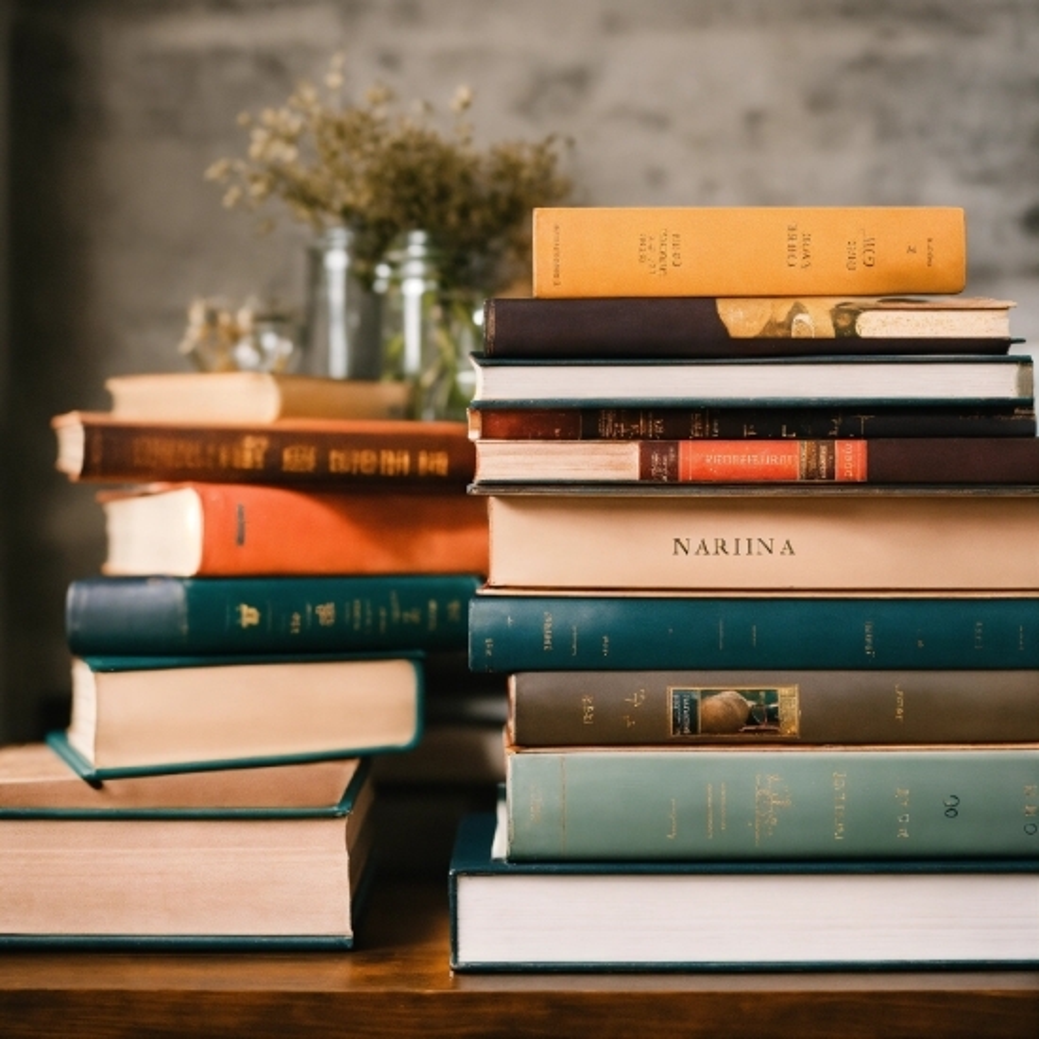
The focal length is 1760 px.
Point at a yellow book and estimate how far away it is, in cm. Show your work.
Location: (749, 252)
Edges: (533, 252), (964, 248)
Apparent size = sqrt((964 - 533)**2 + (252 - 248)**2) = 431 px
Physical size ~ 20.0 cm
Depth = focal length * physical size / apparent size = 1760 * 20.0 / 431 = 81.7 cm
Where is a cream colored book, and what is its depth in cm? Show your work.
Location: (237, 711)
Edges: (74, 718), (418, 703)
Apparent size = sqrt((418 - 74)**2 + (718 - 703)**2) = 344 px
Physical size ~ 16.9 cm
Depth = focal length * physical size / apparent size = 1760 * 16.9 / 344 = 86.5 cm
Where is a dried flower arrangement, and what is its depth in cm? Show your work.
Location: (395, 178)
Edges: (221, 159), (558, 201)
Apparent size = sqrt((558 - 221)**2 + (201 - 159)**2) = 340 px
Physical size ~ 19.4 cm
Depth = focal length * physical size / apparent size = 1760 * 19.4 / 340 = 100.4 cm
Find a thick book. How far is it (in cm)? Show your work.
Location: (741, 327)
Edges: (484, 327), (1009, 323)
Apparent size = sqrt((1009 - 484)**2 + (327 - 323)**2) = 525 px
Physical size ~ 23.9 cm
Depth = focal length * physical size / apparent size = 1760 * 23.9 / 525 = 80.1 cm
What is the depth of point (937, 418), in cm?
79.6
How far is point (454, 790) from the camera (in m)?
1.02
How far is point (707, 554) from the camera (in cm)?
80.7
